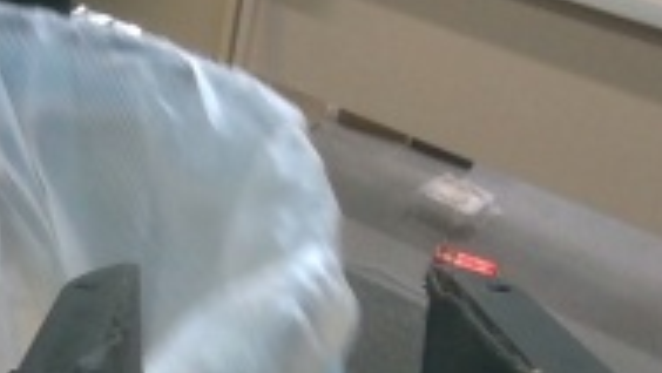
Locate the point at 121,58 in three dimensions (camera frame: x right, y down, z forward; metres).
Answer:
(-0.081, -0.049, 0.293)

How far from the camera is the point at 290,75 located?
1.70 m

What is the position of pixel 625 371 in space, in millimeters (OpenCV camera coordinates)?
(608, 392, 1677)

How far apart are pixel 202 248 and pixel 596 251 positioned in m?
1.91

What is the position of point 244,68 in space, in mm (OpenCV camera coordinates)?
(-198, -260, 1735)

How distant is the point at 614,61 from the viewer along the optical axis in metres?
1.41

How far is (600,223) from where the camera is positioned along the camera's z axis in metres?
2.18

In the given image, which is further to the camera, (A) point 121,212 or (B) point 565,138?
(B) point 565,138

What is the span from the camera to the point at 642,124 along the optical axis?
143.5 centimetres

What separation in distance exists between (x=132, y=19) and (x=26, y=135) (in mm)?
1576

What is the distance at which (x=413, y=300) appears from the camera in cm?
170.2

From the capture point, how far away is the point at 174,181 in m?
0.29

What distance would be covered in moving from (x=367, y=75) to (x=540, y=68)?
1.096 ft

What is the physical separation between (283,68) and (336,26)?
16.0 cm

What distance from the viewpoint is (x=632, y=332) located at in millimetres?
1794

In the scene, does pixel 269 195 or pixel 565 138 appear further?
pixel 565 138

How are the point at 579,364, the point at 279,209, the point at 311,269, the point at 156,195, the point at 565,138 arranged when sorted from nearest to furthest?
the point at 579,364
the point at 311,269
the point at 279,209
the point at 156,195
the point at 565,138

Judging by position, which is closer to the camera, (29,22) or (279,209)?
(279,209)

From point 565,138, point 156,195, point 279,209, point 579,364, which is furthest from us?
point 565,138

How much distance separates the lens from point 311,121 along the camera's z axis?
2233mm

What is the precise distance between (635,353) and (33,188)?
1.66 meters

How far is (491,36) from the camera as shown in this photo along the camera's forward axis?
1.48 meters

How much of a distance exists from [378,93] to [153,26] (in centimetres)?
55.6
